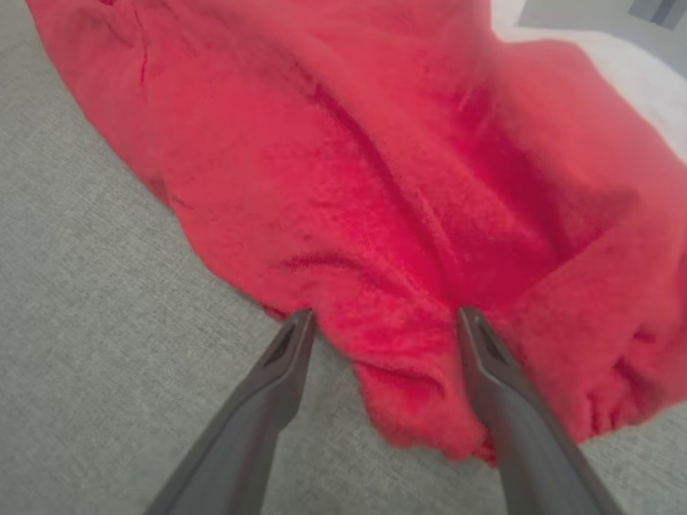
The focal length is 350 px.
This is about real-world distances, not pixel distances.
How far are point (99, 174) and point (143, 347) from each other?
0.097 metres

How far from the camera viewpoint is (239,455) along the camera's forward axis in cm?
6.4

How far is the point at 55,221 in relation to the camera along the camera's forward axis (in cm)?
17.0

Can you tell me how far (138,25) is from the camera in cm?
18.2

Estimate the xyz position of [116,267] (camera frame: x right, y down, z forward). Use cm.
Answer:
(-9.1, 0.4, 15.1)

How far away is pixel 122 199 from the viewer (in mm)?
170

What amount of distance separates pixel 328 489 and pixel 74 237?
149mm

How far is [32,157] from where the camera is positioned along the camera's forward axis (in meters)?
0.195

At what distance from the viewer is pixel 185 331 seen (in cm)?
13.2

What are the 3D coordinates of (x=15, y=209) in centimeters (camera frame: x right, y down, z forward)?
(-15.3, -2.2, 17.8)

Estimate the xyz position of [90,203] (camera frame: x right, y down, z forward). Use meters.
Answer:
(-0.114, -0.024, 0.171)

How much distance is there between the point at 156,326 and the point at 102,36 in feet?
0.489

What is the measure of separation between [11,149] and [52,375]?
14.0 centimetres

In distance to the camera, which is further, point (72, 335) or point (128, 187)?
point (128, 187)

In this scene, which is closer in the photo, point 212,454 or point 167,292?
point 212,454

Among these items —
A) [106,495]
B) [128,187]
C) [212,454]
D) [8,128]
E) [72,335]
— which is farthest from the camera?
[8,128]

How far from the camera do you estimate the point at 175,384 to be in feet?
0.404

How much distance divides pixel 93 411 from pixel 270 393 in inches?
3.36

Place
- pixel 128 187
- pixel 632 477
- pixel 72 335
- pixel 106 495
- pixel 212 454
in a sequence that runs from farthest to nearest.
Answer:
pixel 128 187, pixel 72 335, pixel 106 495, pixel 632 477, pixel 212 454

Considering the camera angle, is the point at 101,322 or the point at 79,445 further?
the point at 101,322

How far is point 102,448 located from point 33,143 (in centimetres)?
17.0

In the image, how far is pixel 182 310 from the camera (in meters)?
0.137

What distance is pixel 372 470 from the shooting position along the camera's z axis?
0.327ft
